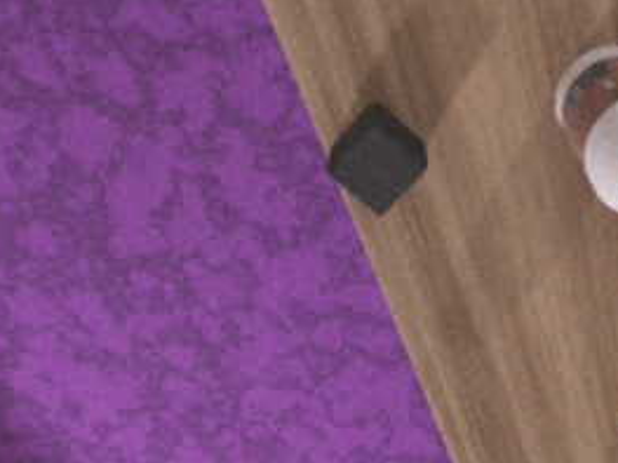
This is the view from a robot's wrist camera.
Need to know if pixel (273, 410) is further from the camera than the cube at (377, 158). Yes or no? Yes.
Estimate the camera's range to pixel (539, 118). 0.31 metres.
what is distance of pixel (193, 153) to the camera 1.23 metres.
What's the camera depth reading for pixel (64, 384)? 1.50 metres.
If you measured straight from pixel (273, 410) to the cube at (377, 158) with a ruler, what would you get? 1.25 metres.
